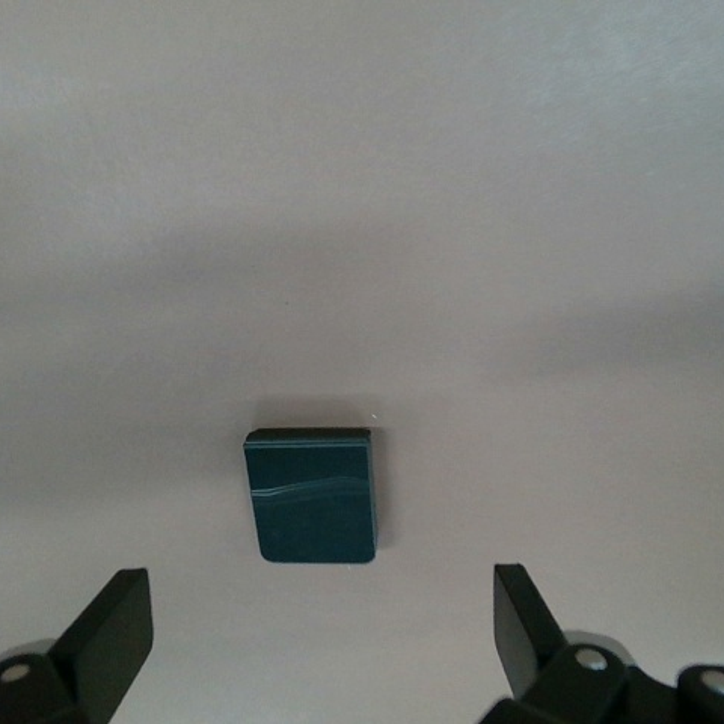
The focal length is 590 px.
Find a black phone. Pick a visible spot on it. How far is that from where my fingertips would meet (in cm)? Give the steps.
Where the fingertips would meet: pixel (322, 576), depth ≈ 16.4 cm
Black phone: pixel (314, 495), depth ≈ 33.1 cm
Ahead = object depth - fingertip depth = 33.1 - 16.4 = 16.7 cm
Right of the fingertips ≈ -1.6 cm
Down from the fingertips ≈ 1.5 cm
Total distance = √(ahead² + right² + down²) = √(16.7² + (-1.6)² + 1.5²) = 16.8 cm
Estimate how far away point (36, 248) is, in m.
0.318
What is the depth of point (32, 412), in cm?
35.3
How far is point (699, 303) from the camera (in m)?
0.291
